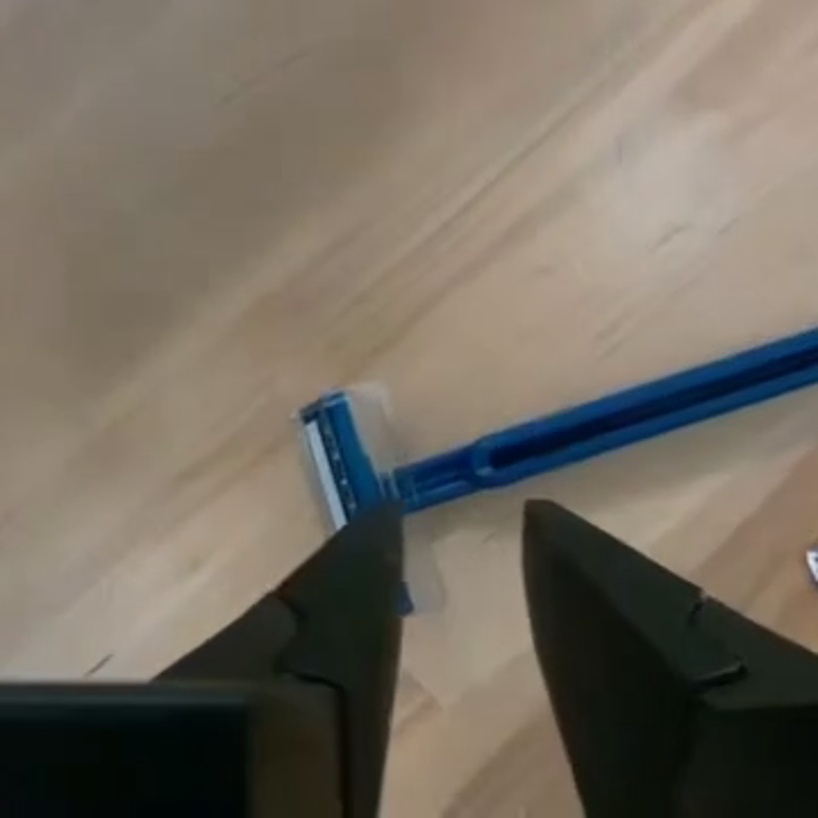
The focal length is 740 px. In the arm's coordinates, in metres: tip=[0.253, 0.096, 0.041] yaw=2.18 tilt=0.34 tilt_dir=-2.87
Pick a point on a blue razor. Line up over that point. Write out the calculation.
Blue razor: at (619, 410)
Going straight down, the gripper lands at: (428, 508)
Offset right in the picture ≈ 0.037 m
Offset up in the picture ≈ 0.019 m
Picture right, in the arm's axes = (cos(yaw), sin(yaw)) = (cos(2.18), sin(2.18)) = (-0.572, 0.820)
Picture up, in the arm's axes = (-sin(yaw), cos(yaw)) = (-0.820, -0.572)
Move = offset right × picture right + offset up × picture up = 0.037 × (-0.572, 0.820) + 0.019 × (-0.820, -0.572) = (-0.037, 0.019) m
New position = tip + move = (0.253, 0.096) + (-0.037, 0.019) = (0.216, 0.115) m
Distance to move = √((-0.037)² + 0.019²) = 0.042 m
Lined up to begin with (within 0.02 m)? 0.042 ≥ 0.02, so no
